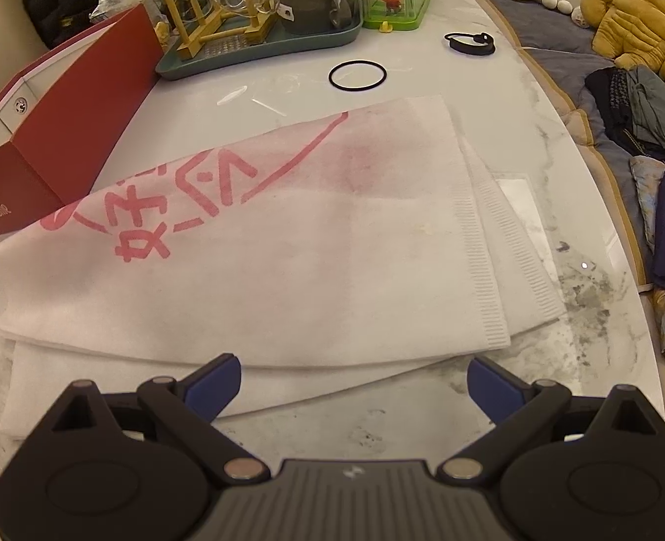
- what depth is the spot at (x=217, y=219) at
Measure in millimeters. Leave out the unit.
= 204
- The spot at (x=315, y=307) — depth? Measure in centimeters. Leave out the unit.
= 19.4
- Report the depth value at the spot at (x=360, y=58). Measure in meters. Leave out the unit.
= 0.325
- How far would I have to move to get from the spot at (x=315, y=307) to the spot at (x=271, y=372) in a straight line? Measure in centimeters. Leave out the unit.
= 4.1
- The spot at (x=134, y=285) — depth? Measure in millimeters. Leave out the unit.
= 220
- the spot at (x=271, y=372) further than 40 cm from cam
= no
